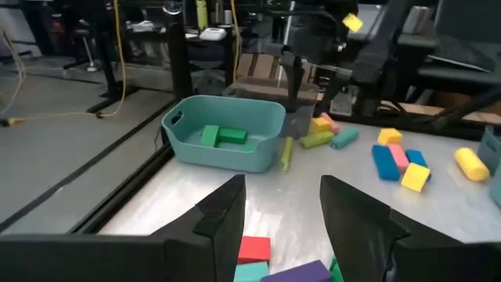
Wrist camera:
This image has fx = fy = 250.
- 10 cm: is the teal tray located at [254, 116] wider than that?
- Yes.
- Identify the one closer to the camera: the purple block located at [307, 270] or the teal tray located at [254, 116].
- The purple block.
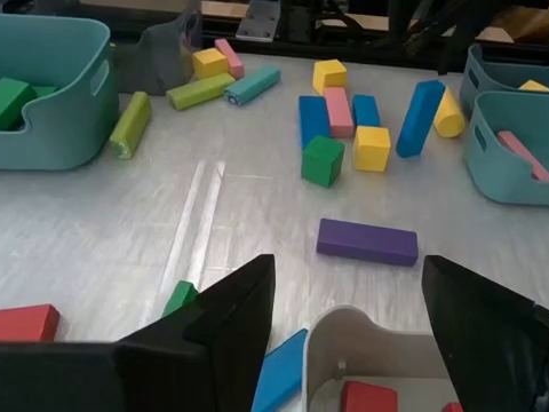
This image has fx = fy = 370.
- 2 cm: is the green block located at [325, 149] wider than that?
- Yes.
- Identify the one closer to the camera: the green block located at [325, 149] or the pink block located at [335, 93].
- The green block.
